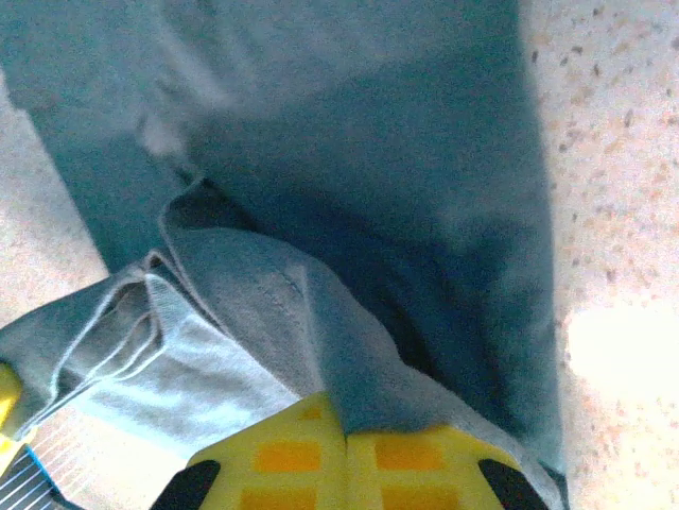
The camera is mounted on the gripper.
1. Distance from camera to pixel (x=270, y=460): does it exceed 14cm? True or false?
false
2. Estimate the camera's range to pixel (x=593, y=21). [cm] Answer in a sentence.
It's about 9.8cm away.
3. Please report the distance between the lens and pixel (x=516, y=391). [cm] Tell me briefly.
Close to 14.8cm.
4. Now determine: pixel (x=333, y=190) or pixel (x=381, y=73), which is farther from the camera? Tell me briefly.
Farther: pixel (x=333, y=190)
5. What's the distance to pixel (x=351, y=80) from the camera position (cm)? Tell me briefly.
13.1cm.
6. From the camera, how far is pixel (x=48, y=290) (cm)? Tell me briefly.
Somewhere near 31.3cm.
